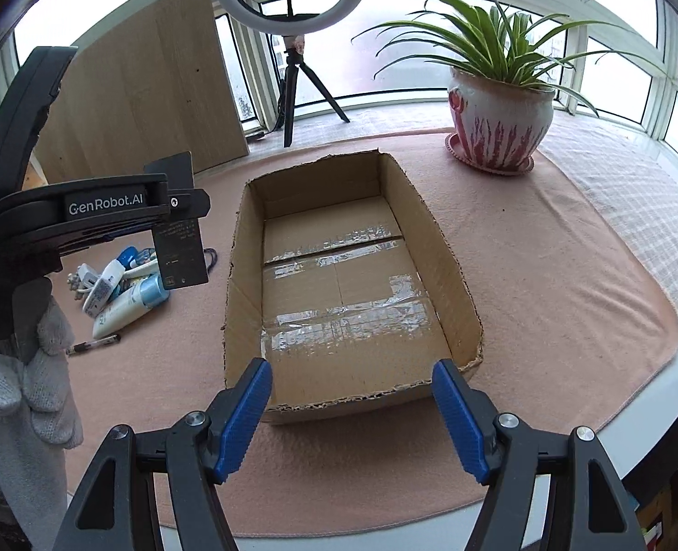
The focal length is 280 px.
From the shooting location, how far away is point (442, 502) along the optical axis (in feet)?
0.47

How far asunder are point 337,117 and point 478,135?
1.132 feet

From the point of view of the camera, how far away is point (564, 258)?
9.83 inches

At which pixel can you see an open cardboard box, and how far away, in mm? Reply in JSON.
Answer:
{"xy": [239, 245], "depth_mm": 250}

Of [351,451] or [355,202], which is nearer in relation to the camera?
[351,451]

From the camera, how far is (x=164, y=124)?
420 mm

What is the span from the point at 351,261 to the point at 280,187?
0.414ft

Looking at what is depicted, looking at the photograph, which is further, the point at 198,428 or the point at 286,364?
the point at 286,364

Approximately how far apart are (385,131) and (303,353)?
0.43m

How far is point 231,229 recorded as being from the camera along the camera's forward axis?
35.6cm

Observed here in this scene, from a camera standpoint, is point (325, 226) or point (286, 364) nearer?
point (286, 364)

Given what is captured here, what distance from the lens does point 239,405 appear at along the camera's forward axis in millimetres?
79

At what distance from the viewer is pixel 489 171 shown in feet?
1.14

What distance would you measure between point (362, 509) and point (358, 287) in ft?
0.63

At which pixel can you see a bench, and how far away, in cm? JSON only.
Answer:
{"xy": [557, 268], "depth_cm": 24.4}

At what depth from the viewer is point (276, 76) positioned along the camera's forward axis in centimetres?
49.8

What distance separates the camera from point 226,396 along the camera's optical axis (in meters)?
0.08

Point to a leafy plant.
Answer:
(494, 51)

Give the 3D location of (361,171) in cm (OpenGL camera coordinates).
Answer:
(2.5, 12.3, -31.9)

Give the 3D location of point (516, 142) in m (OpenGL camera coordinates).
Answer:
(0.229, 0.178, -0.290)
